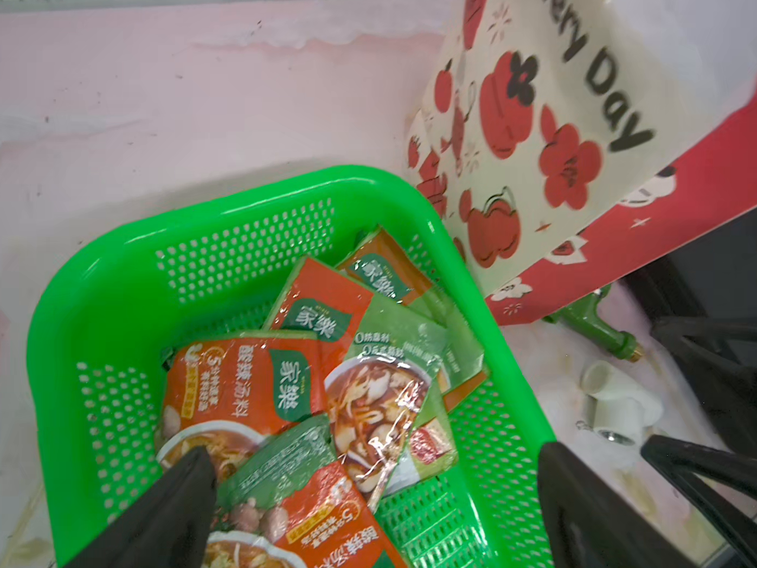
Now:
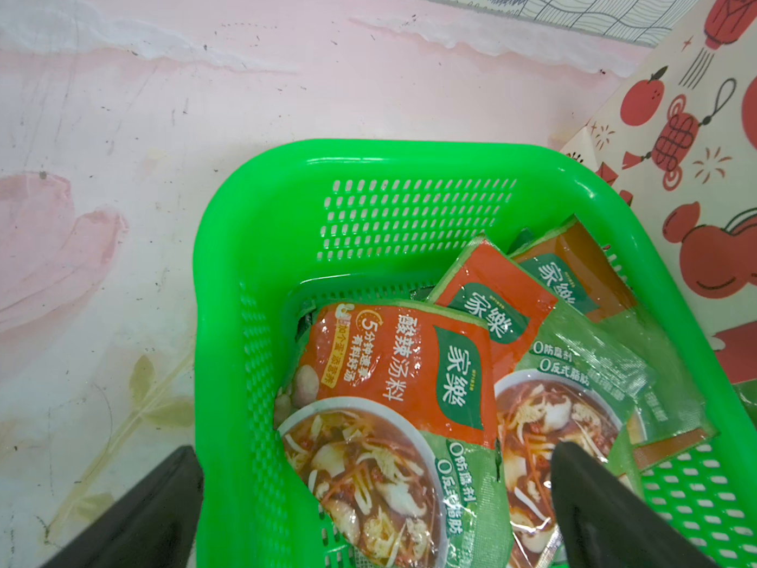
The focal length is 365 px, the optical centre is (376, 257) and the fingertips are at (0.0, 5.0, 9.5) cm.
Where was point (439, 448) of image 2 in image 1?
[279, 443]
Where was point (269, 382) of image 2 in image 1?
[144, 422]
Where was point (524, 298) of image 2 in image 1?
[346, 299]
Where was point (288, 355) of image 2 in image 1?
[159, 393]
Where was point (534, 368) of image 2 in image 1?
[358, 355]
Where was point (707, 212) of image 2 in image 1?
[474, 198]
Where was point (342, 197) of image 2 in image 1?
[172, 258]
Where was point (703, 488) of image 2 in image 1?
[494, 412]
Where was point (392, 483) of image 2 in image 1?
[247, 477]
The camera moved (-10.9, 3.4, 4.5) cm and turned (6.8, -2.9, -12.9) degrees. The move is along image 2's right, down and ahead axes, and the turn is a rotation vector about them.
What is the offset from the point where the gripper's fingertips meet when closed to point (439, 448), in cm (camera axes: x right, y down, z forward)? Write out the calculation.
In image 1: (279, 443)
Lens distortion: small
Without the rotation = (279, 443) rotated by (-6.8, 2.9, 12.9) degrees = (247, 471)
Disparity in x = 247 - 439 = -192 px
Pixels from centre = 247 - 376 = -129 px
Depth = (focal length * move right - pixels from centre * move ahead) / disparity = (365 * (-10.9) - (-129) * 4.5) / (-192) = (-3978.5 - (-580.5)) / (-192) = -3398 / (-192) = 17.7 cm
Right of the camera ≈ 3.1 cm
Down from the camera ≈ 8.6 cm
From the fingertips = (right, down, depth) - fingertips = (3.1, 8.6, 17.7) - (0.0, 5.0, 9.5) = (3.1, 3.6, 8.2) cm
Between the fingers? no
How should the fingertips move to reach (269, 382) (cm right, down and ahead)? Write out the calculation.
In image 1: (144, 422)
Lens distortion: small
Without the rotation = (144, 422) rotated by (-6.8, 2.9, 12.9) degrees = (122, 414)
Disparity in x = 122 - 269 = -147 px
Pixels from centre = 122 - 376 = -254 px
Depth = (focal length * move right - pixels from centre * move ahead) / disparity = (365 * (-10.9) - (-254) * 4.5) / (-147) = (-3978.5 - (-1143)) / (-147) = -2835.5 / (-147) = 19.3 cm
Right of the camera ≈ -5.7 cm
Down from the camera ≈ 6.2 cm
From the fingertips = (right, down, depth) - fingertips = (-5.7, 6.2, 19.3) - (0.0, 5.0, 9.5) = (-5.7, 1.2, 9.8) cm
Between the fingers? no
